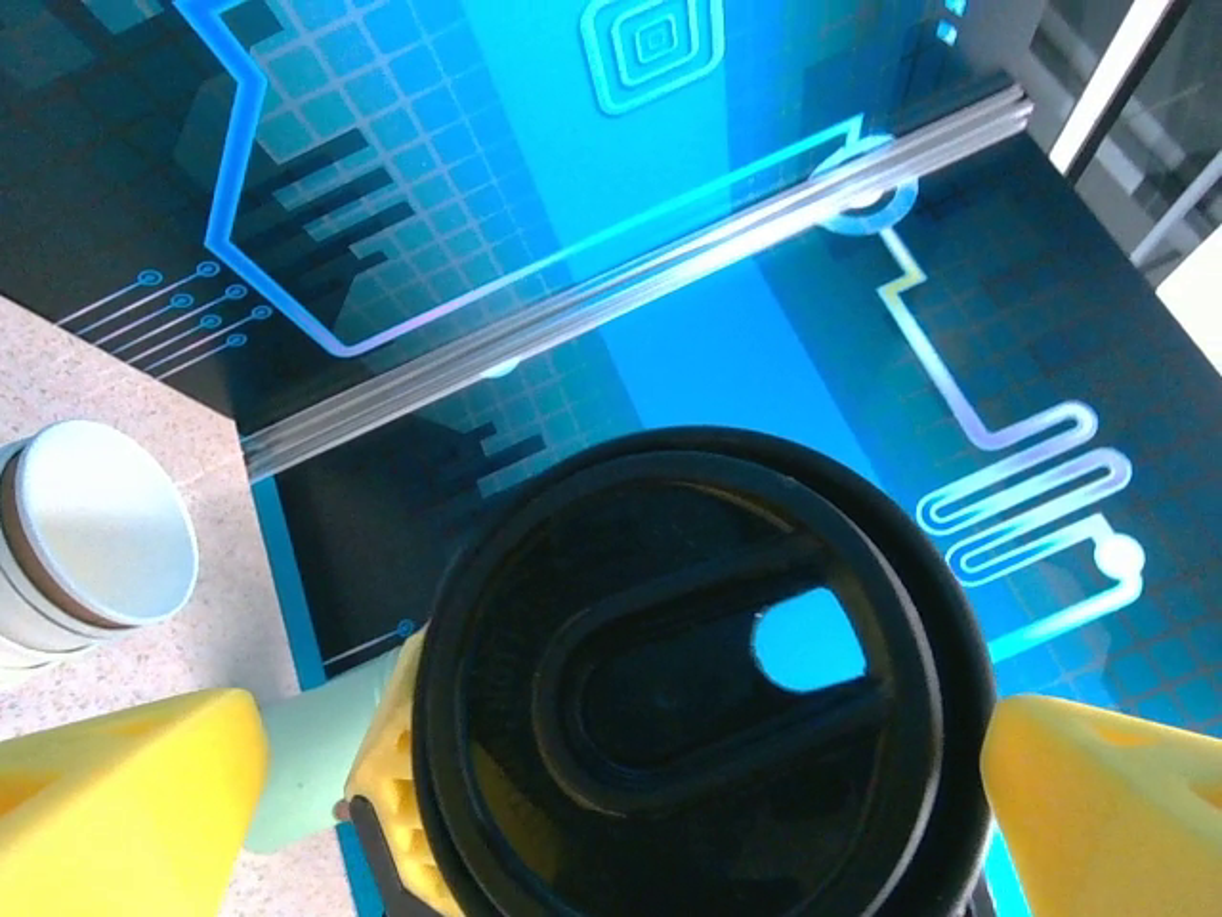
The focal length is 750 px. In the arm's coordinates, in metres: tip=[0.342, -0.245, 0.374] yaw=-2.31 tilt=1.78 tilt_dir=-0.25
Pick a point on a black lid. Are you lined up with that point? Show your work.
Black lid: pixel (707, 652)
Where the gripper would land if lowered straight down: (621, 730)
Error right in the picture ≈ -0.002 m
Error up in the picture ≈ 0.011 m
Picture right, in the arm's axes = (cos(yaw), sin(yaw)) = (cos(-2.31), sin(-2.31)) = (-0.674, -0.739)
Picture up, in the arm's axes = (-sin(yaw), cos(yaw)) = (0.739, -0.674)
Move = error right × picture right + error up × picture up = -0.002 × (-0.674, -0.739) + 0.011 × (0.739, -0.674) = (0.009, -0.006) m
Target = tip + move = (0.342, -0.245) + (0.009, -0.006) = (0.351, -0.251) m
Distance to move = √(0.009² + (-0.006)²) = 0.011 m
Lined up (within 0.02 m)? 0.011 < 0.02, so yes
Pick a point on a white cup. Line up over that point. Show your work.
White cup: pixel (86, 545)
Where the gripper would land if lowered straight down: (621, 730)
Error right in the picture ≈ -0.095 m
Error up in the picture ≈ 0.181 m
Picture right, in the arm's axes = (cos(yaw), sin(yaw)) = (cos(-2.31), sin(-2.31)) = (-0.674, -0.739)
Picture up, in the arm's axes = (-sin(yaw), cos(yaw)) = (0.739, -0.674)
Move = error right × picture right + error up × picture up = -0.095 × (-0.674, -0.739) + 0.181 × (0.739, -0.674) = (0.198, -0.052) m
Target = tip + move = (0.342, -0.245) + (0.198, -0.052) = (0.540, -0.297) m
Distance to move = √(0.198² + (-0.052)²) = 0.205 m
Lined up before the move (within 0.02 m)? 0.205 ≥ 0.02, so no
